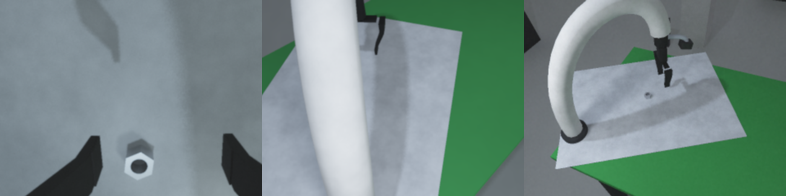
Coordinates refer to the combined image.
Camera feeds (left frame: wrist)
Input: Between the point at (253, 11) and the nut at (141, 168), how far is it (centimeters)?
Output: 17.6 centimeters
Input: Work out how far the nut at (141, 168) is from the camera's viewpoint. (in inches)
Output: 9.3 inches
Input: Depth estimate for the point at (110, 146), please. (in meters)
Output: 0.236 meters
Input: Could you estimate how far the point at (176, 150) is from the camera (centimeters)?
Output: 23.5 centimeters
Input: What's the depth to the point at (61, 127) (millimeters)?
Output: 231 millimeters
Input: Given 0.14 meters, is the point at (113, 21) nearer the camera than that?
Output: no
